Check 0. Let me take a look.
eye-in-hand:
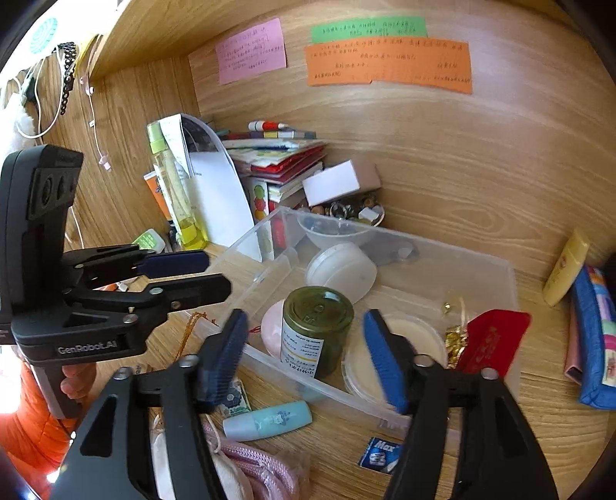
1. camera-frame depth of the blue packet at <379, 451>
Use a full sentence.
The blue packet at <379, 451> is at a depth of 0.124 m.
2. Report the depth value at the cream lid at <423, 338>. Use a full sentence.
The camera sees the cream lid at <423, 338> at a depth of 0.133 m.
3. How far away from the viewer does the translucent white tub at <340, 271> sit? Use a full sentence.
The depth of the translucent white tub at <340, 271> is 0.206 m.
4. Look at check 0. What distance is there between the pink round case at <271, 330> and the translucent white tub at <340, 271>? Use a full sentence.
The 3D distance between the pink round case at <271, 330> and the translucent white tub at <340, 271> comes to 0.078 m.
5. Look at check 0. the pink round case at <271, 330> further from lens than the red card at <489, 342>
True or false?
true
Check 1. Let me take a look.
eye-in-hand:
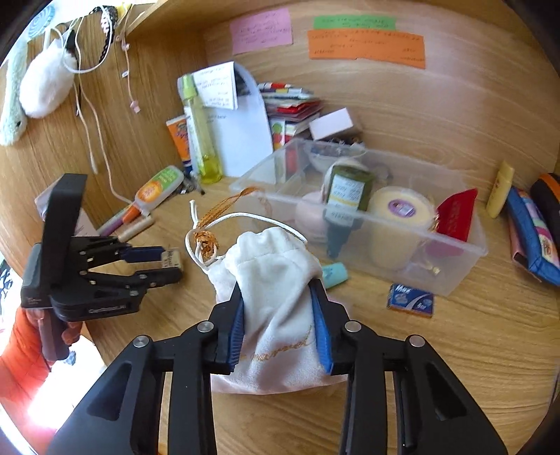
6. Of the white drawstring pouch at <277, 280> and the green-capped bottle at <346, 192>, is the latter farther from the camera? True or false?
true
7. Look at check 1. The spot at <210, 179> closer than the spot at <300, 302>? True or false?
false
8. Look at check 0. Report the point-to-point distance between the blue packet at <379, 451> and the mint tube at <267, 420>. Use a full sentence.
The direct distance between the blue packet at <379, 451> and the mint tube at <267, 420> works out to 0.089 m.
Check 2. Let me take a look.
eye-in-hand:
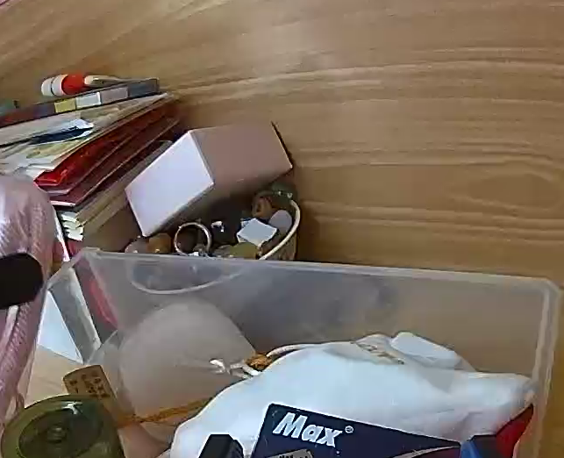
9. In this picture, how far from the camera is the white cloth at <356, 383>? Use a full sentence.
The white cloth at <356, 383> appears at a camera distance of 0.144 m.
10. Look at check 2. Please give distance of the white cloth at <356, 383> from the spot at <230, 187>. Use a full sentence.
The actual distance between the white cloth at <356, 383> and the spot at <230, 187> is close to 0.173 m.
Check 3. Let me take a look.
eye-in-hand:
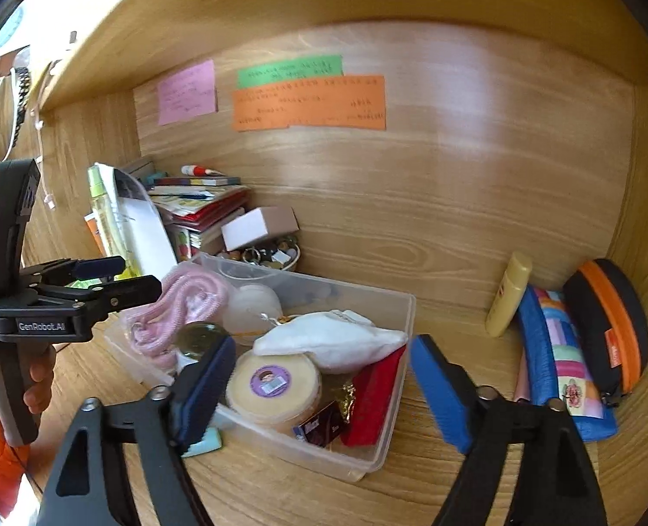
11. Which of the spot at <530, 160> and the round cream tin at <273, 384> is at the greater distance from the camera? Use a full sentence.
Of the spot at <530, 160> and the round cream tin at <273, 384>, the more remote from the camera is the spot at <530, 160>.
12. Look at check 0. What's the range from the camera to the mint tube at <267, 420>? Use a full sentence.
The mint tube at <267, 420> appears at a camera distance of 0.150 m.
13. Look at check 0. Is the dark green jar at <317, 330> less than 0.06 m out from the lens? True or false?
false
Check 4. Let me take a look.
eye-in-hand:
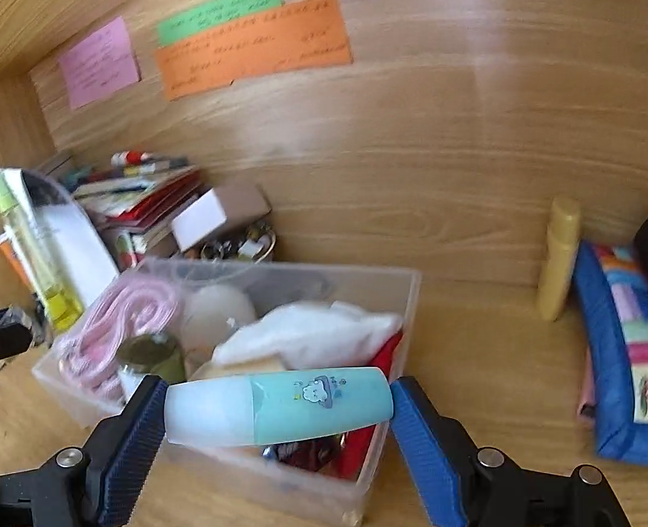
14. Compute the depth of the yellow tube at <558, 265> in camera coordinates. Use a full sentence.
The estimated depth of the yellow tube at <558, 265> from the camera is 0.252 m.
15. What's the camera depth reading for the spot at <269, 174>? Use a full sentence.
The picture puts the spot at <269, 174> at a depth of 0.371 m.
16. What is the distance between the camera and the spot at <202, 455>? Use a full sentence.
In camera coordinates, the spot at <202, 455> has a depth of 0.165 m.
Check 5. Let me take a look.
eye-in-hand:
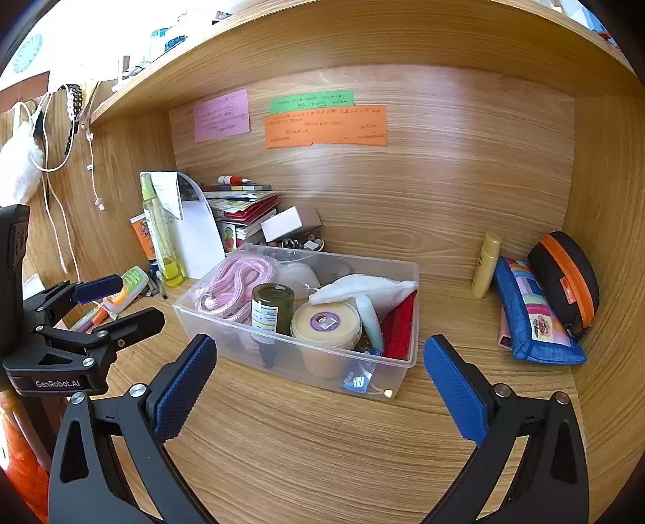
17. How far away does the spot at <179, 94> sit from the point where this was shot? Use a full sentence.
The depth at the spot at <179, 94> is 0.296 m.
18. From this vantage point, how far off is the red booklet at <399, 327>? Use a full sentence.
From where the picture was taken, the red booklet at <399, 327> is about 0.227 m away.
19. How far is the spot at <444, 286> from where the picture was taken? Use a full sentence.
The spot at <444, 286> has a depth from the camera of 0.374 m.
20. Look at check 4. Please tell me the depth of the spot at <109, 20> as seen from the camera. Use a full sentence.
The distance between the lens and the spot at <109, 20> is 0.311 m.
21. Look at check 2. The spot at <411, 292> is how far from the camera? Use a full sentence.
In camera coordinates, the spot at <411, 292> has a depth of 0.211 m.
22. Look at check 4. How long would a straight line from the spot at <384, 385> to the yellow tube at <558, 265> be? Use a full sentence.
The segment joining the spot at <384, 385> and the yellow tube at <558, 265> has a length of 0.220 m.
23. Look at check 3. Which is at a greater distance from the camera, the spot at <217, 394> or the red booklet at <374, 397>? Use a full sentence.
When the spot at <217, 394> and the red booklet at <374, 397> are compared by camera distance, the farther is the red booklet at <374, 397>.
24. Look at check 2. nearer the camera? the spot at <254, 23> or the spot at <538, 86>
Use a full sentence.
Looking at the spot at <254, 23> and the spot at <538, 86>, the camera sits closer to the spot at <538, 86>.
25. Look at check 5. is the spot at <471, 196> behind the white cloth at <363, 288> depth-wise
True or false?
true
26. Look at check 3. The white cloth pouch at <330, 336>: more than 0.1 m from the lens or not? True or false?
true
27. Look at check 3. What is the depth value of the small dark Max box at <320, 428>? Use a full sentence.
The small dark Max box at <320, 428> lies at roughly 0.163 m from the camera.
